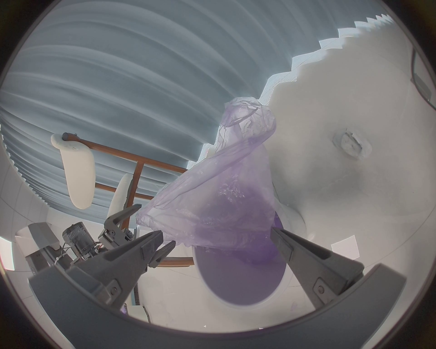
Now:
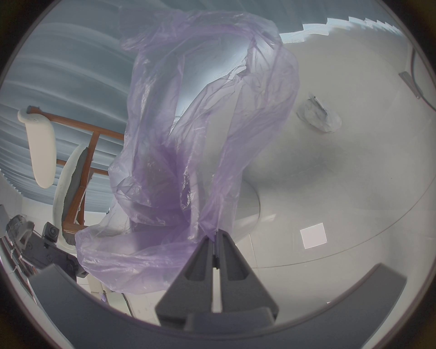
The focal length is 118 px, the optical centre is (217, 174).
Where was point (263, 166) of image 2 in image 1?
[306, 193]
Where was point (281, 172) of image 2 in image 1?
[323, 197]
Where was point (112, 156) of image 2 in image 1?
[148, 179]
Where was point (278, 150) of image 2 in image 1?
[319, 177]
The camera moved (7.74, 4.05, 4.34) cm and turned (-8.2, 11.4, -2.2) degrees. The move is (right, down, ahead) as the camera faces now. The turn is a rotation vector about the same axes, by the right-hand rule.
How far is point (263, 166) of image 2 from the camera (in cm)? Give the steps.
Match in image 1: (306, 193)
Lens distortion: too large to triangulate
Depth ~ 31.3 cm
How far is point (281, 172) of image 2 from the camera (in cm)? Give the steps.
Match in image 1: (323, 197)
Lens distortion: too large to triangulate
Depth ~ 27.9 cm
